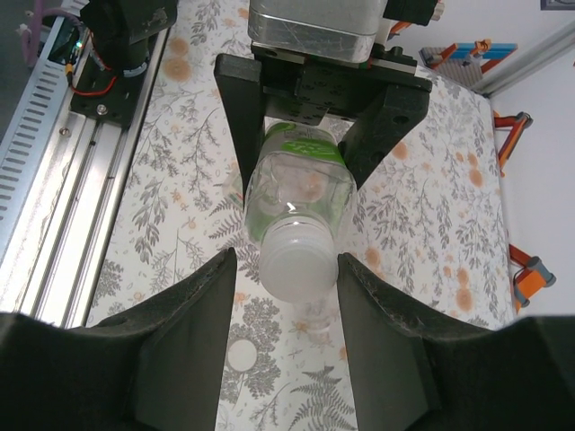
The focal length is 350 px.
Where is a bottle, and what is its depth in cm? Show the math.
Pixel: (302, 189)
Endpoints: (245, 200), (348, 227)
Span in pixels = √((348 − 245)² + (227 − 200)²) = 106 px
Physical span ≈ 5.6 cm
Distance = focal length × physical span / span in pixels = 350 × 5.6 / 106 = 18.5 cm
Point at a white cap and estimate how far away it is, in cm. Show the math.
Pixel: (298, 256)
Endpoints: (298, 216), (298, 302)
Span in pixels = 302 − 216 = 86 px
Physical span ≈ 3.6 cm
Distance = focal length × physical span / span in pixels = 350 × 3.6 / 86 = 14.7 cm
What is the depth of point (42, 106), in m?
0.421
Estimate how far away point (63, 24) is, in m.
0.460
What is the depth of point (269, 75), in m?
0.191
